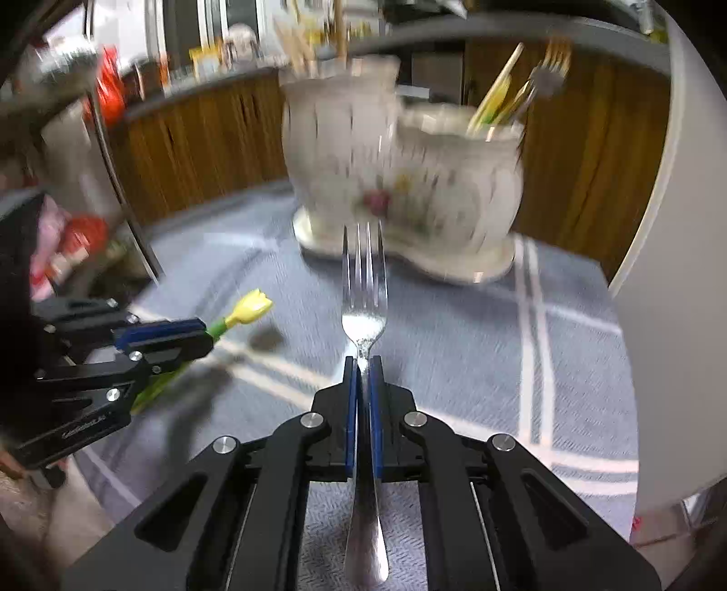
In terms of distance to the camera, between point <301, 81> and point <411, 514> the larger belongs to point <301, 81>.
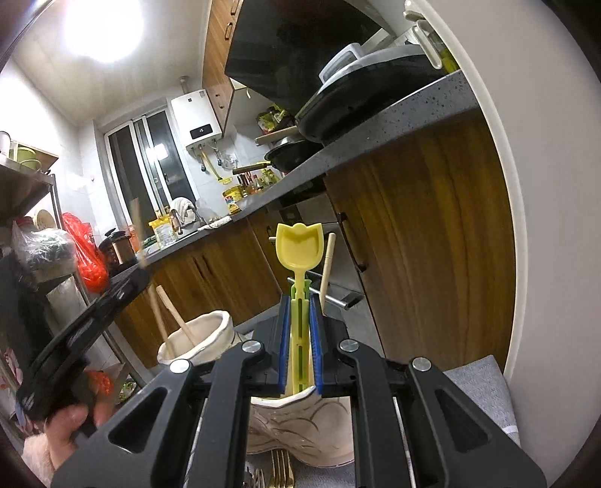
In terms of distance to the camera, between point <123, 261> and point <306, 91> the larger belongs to point <123, 261>.
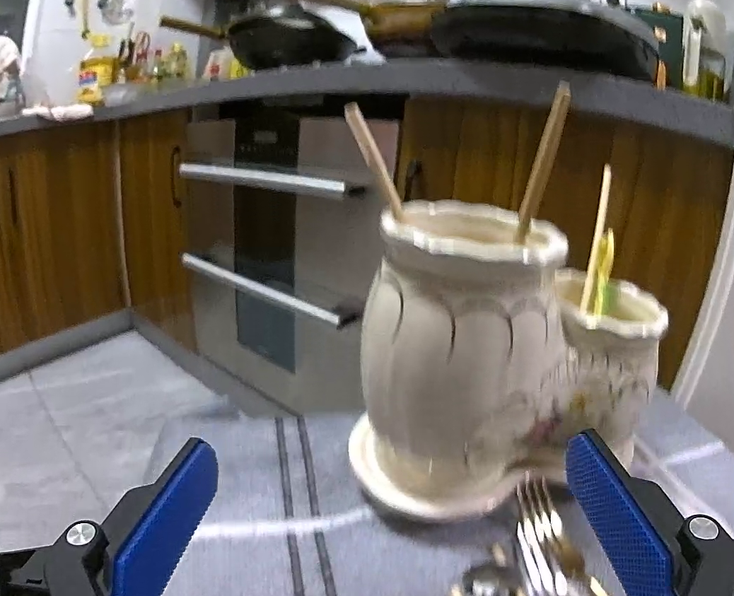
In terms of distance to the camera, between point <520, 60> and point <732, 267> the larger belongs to point <520, 60>.
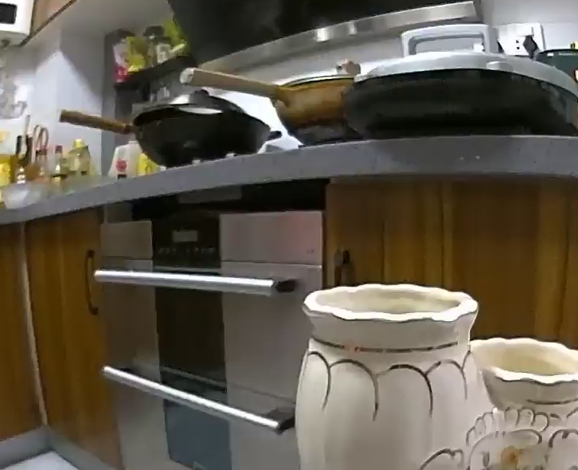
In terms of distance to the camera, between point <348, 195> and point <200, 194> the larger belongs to point <200, 194>.
